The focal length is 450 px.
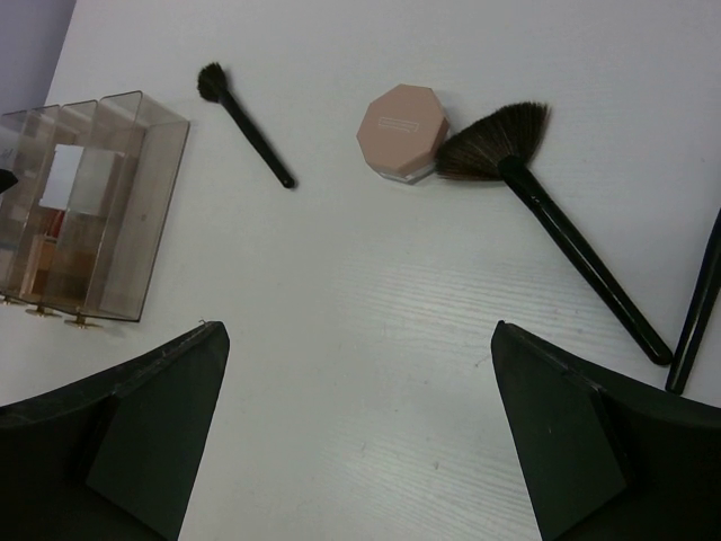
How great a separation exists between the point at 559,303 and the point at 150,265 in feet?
1.274

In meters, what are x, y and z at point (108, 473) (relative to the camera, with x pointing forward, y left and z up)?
(0.082, 0.046, -0.038)

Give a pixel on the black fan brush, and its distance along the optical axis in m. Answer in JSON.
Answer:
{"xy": [541, 214], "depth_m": 0.270}

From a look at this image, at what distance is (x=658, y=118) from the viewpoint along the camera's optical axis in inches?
10.11

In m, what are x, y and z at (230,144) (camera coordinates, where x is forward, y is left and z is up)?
(0.438, 0.125, 0.122)

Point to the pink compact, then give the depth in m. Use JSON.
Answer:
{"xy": [402, 132], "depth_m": 0.308}

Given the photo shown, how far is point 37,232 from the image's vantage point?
567mm

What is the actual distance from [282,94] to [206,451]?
325mm

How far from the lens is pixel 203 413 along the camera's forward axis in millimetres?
128

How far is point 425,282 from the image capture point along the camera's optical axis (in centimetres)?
30.7

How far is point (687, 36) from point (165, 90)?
1.629 feet

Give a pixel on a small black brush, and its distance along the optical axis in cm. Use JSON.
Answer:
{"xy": [242, 122], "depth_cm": 41.8}

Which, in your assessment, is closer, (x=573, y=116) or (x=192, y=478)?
(x=192, y=478)

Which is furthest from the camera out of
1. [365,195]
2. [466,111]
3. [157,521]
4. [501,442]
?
[365,195]

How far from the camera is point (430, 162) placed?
308mm

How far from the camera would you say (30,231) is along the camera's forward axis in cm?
56.2

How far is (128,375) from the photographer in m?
0.095

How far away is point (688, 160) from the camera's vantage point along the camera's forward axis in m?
0.245

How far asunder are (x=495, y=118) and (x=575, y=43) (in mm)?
71

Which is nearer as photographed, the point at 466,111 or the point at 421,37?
the point at 466,111
